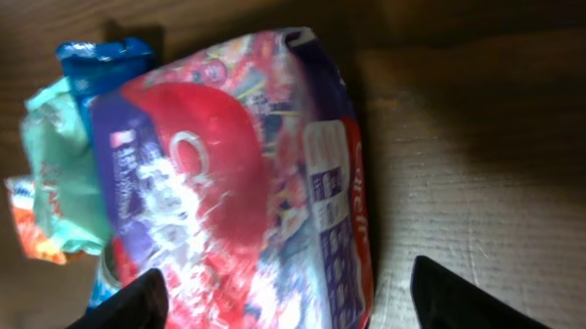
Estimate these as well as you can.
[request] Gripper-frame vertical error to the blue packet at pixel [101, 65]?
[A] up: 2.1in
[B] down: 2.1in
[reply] [A]
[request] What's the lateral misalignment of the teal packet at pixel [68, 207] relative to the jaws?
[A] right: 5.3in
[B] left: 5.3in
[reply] [B]
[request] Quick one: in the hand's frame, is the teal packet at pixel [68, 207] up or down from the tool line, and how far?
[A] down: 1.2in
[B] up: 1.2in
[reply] [A]
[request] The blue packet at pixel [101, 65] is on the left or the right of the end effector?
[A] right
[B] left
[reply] [B]
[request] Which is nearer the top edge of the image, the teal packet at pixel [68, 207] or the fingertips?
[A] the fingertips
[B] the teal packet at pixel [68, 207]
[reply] [B]
